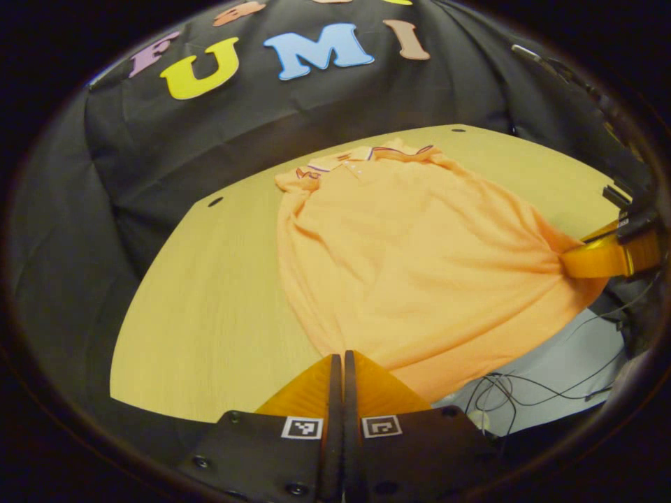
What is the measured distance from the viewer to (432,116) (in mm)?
712

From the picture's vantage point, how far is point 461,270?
18.2cm

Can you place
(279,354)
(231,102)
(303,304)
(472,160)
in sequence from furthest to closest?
(231,102), (472,160), (303,304), (279,354)

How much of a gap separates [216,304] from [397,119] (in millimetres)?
909

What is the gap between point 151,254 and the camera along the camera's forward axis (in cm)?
84.3

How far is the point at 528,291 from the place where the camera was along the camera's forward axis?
0.14 m

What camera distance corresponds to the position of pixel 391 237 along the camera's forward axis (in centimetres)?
24.6

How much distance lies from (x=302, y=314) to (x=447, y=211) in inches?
8.55

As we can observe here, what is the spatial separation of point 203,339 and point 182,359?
0.144ft

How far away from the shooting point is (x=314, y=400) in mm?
80

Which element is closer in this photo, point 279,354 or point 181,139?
point 279,354

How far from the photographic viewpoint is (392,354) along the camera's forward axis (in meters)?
0.14

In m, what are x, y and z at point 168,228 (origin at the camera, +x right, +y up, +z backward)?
(-0.771, 0.130, -0.821)

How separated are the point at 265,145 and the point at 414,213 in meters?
0.71

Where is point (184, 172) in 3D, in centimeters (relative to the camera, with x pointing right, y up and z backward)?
(-61.3, 36.8, -70.7)

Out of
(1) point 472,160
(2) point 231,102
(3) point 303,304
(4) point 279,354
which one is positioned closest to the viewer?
(4) point 279,354

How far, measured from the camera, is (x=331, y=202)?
35.7 centimetres

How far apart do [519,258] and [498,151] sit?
434 mm

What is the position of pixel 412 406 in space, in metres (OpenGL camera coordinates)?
(0.033, -0.076, -0.070)

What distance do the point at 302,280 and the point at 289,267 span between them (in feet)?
0.10

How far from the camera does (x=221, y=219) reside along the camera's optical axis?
0.48m

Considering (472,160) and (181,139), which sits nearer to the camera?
(472,160)

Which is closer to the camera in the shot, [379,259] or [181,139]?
[379,259]
